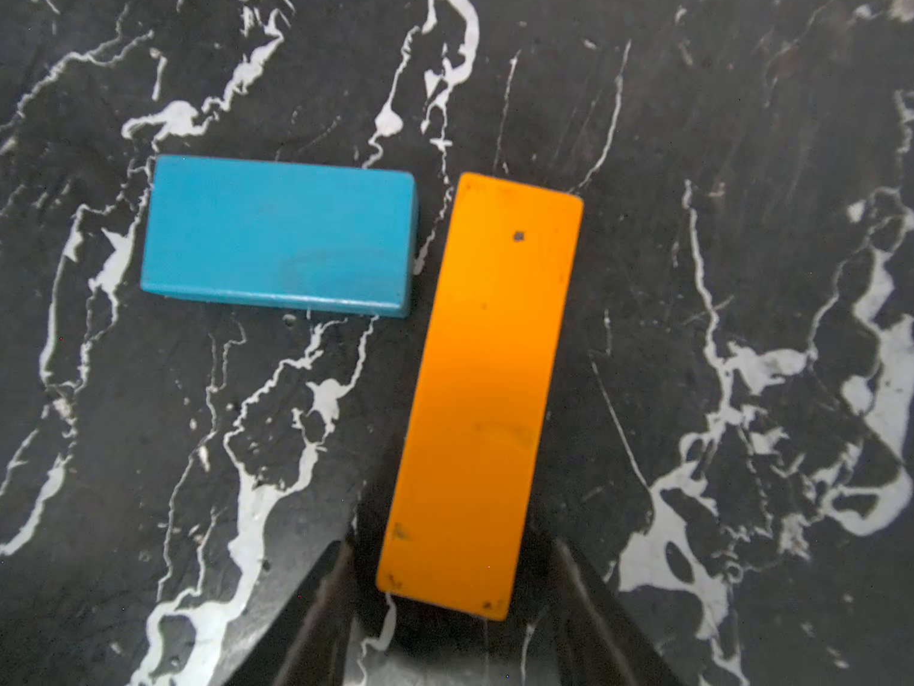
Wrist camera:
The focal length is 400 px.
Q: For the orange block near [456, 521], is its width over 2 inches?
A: nope
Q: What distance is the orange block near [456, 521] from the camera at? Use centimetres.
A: About 8.3 centimetres.
